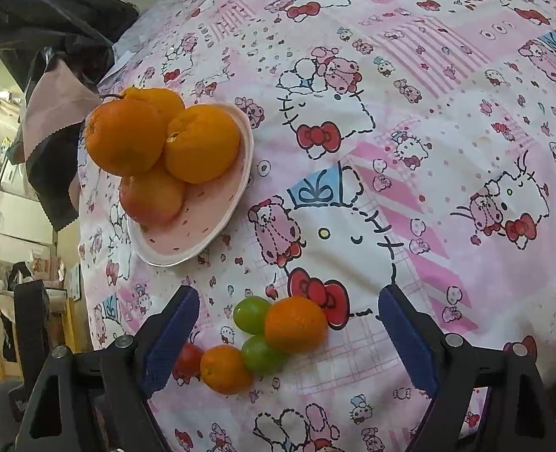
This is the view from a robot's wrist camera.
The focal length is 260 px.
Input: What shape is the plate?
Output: Round
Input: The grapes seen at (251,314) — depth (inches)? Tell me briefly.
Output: 7.6 in from the camera.
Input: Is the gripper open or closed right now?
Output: It is open
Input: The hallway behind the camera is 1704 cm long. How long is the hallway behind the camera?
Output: The hallway is 1704 cm long.
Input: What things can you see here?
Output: A plate of large orange fruits, some small orange and green fruits, a patterned cloth and black gripper fingers.
